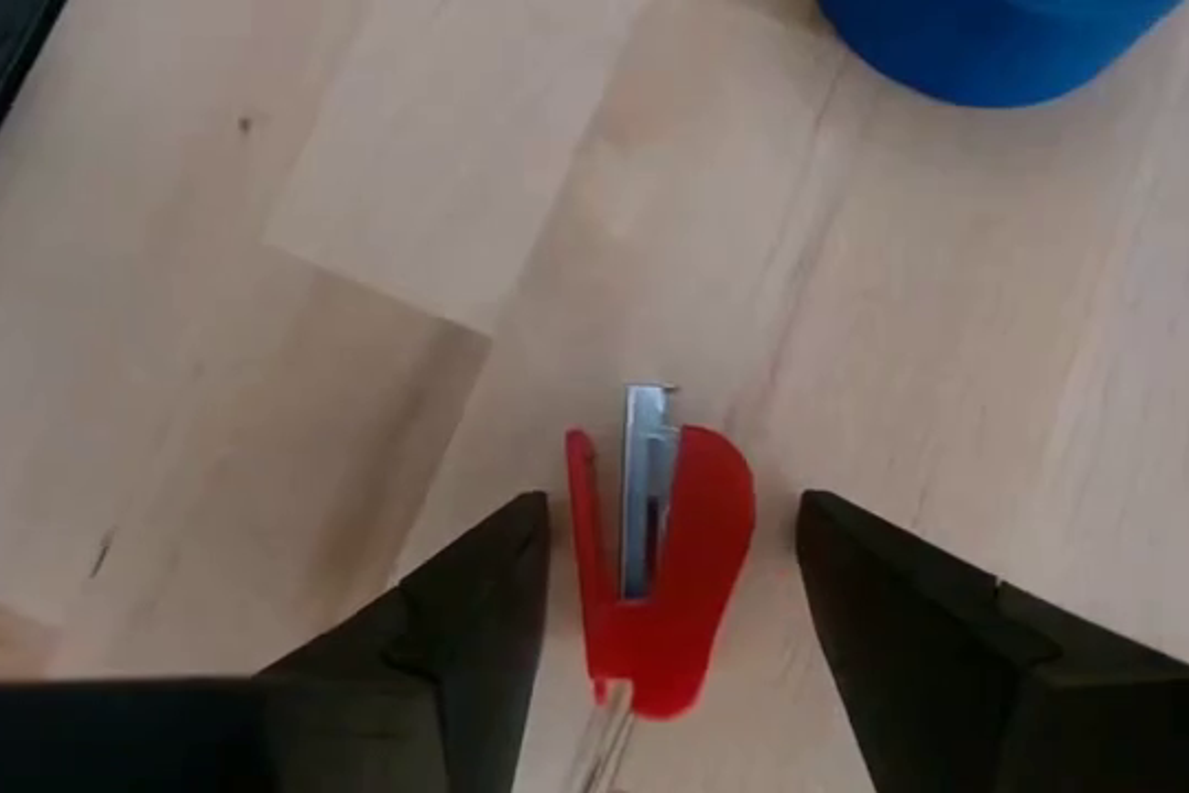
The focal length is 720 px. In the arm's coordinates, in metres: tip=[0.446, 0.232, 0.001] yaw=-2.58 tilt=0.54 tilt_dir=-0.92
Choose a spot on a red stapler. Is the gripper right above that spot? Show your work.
Red stapler: pixel (652, 565)
Spot straight below the gripper: (684, 516)
Gap right in the image: about -0.004 m
Gap up in the image: about -0.007 m
Image right, in the arm's axes = (cos(yaw), sin(yaw)) = (cos(-2.58), sin(-2.58)) = (-0.846, -0.533)
Image up, in the arm's axes = (-sin(yaw), cos(yaw)) = (0.533, -0.846)
Move = gap right * image right + gap up * image up = -0.004 * (-0.846, -0.533) + (-0.007) * (0.533, -0.846) = (0.000, 0.008) m
Target = tip + move = (0.446, 0.232) + (0.000, 0.008) = (0.446, 0.240) m
Distance to move = sqrt(0.000^2 + 0.008^2) = 0.008 m
Lined up (within 0.02 m)? 0.008 < 0.02, so yes
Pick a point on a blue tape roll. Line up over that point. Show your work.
Blue tape roll: pixel (994, 47)
Spot straight below the gripper: (684, 516)
Gap right in the image: about 0.050 m
Gap up in the image: about 0.074 m
Image right, in the arm's axes = (cos(yaw), sin(yaw)) = (cos(-2.58), sin(-2.58)) = (-0.846, -0.533)
Image up, in the arm's axes = (-sin(yaw), cos(yaw)) = (0.533, -0.846)
Move = gap right * image right + gap up * image up = 0.050 * (-0.846, -0.533) + 0.074 * (0.533, -0.846) = (-0.003, -0.089) m
Target = tip + move = (0.446, 0.232) + (-0.003, -0.089) = (0.443, 0.143) m
Distance to move = sqrt((-0.003)^2 + (-0.089)^2) = 0.089 m
Lined up already (within 0.02 m)? 0.089 >= 0.02, so no
